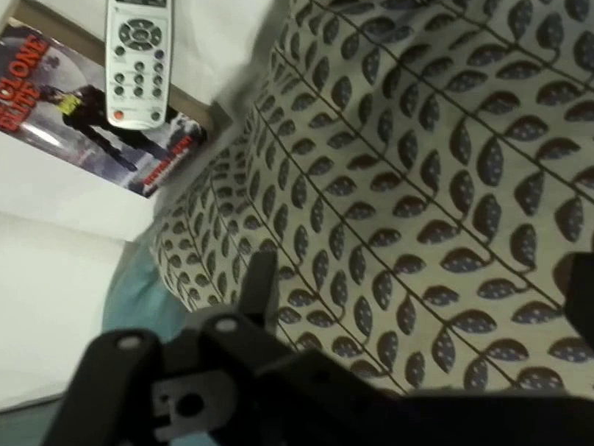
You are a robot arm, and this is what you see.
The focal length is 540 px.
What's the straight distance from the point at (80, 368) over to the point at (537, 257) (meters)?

roughly 0.192 meters

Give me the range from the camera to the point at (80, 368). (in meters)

Close to 0.102 meters.

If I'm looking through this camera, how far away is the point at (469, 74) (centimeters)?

The depth is 25.7 centimeters.

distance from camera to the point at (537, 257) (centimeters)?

22.9 centimeters.

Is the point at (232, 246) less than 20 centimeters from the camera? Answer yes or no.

No.

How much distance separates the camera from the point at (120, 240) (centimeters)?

Approximately 61.3 centimeters.

